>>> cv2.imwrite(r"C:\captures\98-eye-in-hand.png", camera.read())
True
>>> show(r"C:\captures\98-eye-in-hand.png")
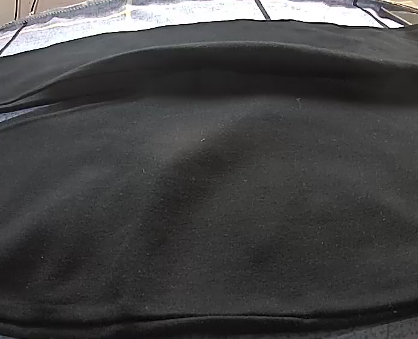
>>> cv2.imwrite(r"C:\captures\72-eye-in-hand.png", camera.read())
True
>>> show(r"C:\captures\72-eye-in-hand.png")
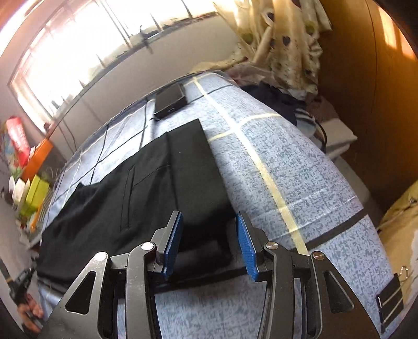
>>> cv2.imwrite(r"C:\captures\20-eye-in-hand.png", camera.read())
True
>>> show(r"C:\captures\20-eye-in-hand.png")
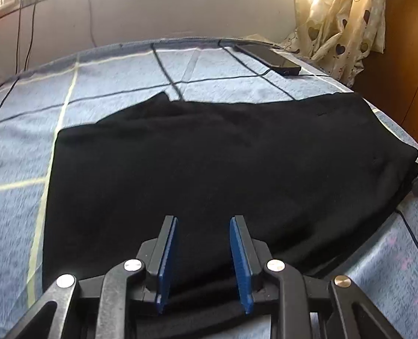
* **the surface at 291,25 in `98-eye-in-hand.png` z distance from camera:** 38.6 cm.
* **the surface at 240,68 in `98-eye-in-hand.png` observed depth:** 26.1 cm.
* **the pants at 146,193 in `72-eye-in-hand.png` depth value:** 16.0 cm.
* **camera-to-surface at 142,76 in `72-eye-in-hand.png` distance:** 54.4 cm.
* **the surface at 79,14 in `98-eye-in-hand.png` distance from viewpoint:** 47.4 cm.
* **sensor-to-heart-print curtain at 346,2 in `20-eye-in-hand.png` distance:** 53.5 cm.
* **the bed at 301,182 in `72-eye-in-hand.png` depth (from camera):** 12.3 cm.
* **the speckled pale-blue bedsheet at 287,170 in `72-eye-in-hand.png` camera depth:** 13.6 cm.
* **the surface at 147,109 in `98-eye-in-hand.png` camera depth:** 23.0 cm.
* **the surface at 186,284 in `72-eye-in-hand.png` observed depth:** 11.0 cm.
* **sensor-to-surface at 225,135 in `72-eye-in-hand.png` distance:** 19.7 cm.
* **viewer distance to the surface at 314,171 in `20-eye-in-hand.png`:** 20.0 cm.
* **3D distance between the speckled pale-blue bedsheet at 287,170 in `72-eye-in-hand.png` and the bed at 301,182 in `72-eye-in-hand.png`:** 1.8 cm.
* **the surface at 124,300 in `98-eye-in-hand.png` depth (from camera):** 12.2 cm.
